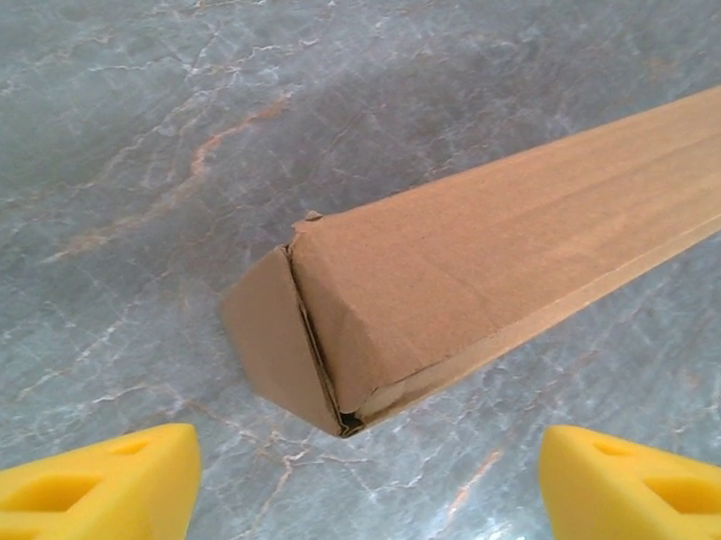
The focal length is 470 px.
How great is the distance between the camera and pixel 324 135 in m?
0.321

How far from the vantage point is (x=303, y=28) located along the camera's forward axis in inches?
13.36

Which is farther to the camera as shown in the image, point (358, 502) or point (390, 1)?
point (390, 1)

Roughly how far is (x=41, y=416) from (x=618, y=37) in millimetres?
551

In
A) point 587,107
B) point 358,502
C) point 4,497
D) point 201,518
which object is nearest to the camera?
point 4,497

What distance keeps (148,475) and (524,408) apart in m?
0.286

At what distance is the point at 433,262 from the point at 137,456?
0.080 meters

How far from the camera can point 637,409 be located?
0.344 metres

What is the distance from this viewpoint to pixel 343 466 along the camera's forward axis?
0.879 feet

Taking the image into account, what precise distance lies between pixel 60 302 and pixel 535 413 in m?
0.293

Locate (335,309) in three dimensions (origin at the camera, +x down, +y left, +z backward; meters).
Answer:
(0.010, 0.006, -0.115)

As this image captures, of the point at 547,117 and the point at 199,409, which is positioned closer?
the point at 199,409

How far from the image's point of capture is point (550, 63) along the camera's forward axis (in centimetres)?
41.4

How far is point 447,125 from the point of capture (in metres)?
0.357

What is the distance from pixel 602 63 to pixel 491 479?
0.382 metres

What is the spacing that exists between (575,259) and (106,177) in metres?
0.251

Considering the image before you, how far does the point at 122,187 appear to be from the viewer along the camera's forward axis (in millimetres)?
270

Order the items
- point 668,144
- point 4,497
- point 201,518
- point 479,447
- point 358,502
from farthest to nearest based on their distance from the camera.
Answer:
point 479,447, point 358,502, point 201,518, point 668,144, point 4,497

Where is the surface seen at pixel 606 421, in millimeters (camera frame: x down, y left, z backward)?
(108, -174, -333)

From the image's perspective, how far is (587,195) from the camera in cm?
15.4

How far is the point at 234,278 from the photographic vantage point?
0.276 m

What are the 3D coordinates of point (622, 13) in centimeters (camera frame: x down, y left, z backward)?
(-25.6, -26.2, -46.8)

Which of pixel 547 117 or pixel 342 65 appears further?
pixel 547 117
